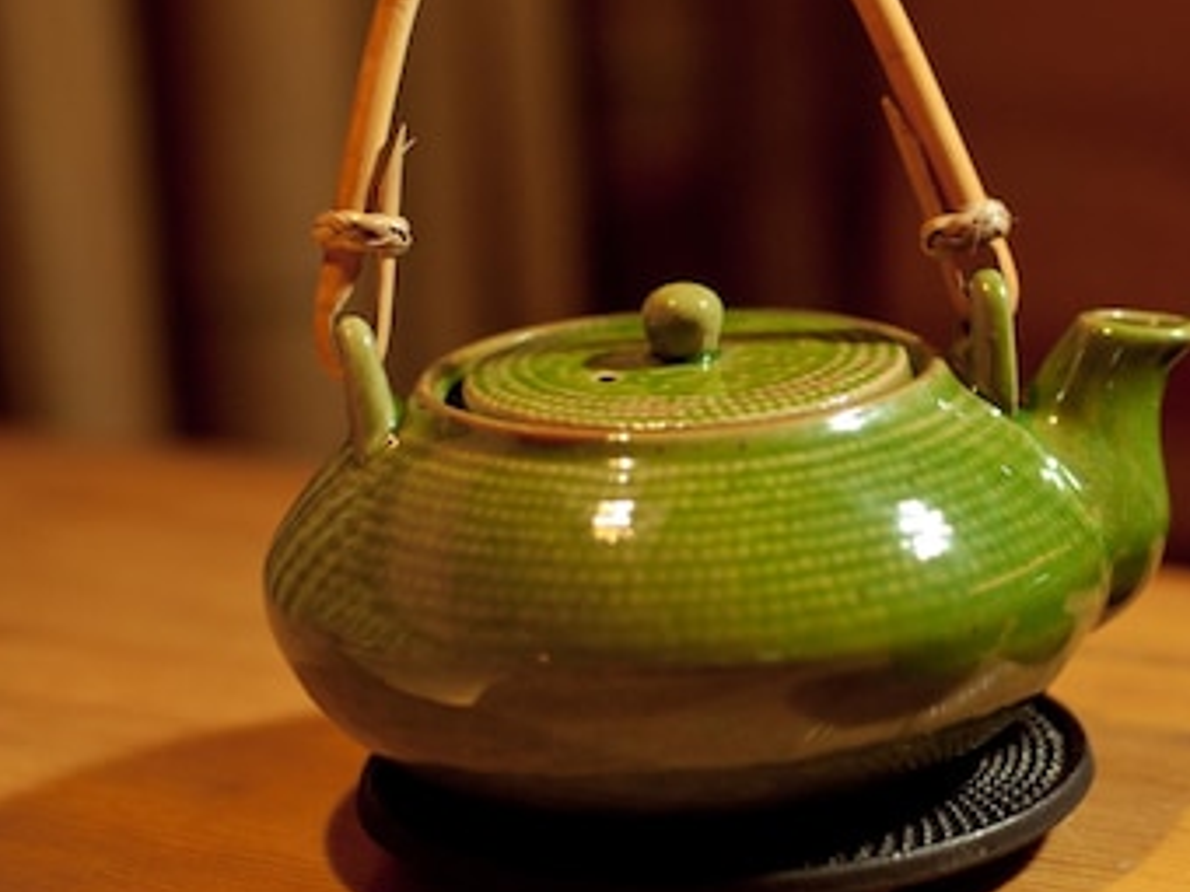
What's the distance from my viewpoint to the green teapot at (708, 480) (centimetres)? ~66.1 centimetres
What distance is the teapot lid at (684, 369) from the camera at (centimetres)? ~69.8 centimetres
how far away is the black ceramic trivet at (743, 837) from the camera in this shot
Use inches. ~26.8 inches
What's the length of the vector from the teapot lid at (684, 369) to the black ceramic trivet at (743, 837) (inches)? ~3.3 inches
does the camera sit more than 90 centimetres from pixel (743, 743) No
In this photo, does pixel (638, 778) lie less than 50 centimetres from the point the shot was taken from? No
